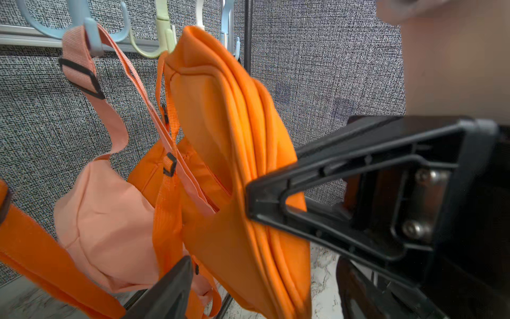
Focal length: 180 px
Is the tool tip left of the pink strap at (75, 49)? Answer yes or no.
Answer: No
How much does the wrist need to advance for the fingertips to be even with the pink strap at (75, 49) in cm? Round it. Tell me briefly.
Answer: 10 cm ahead.
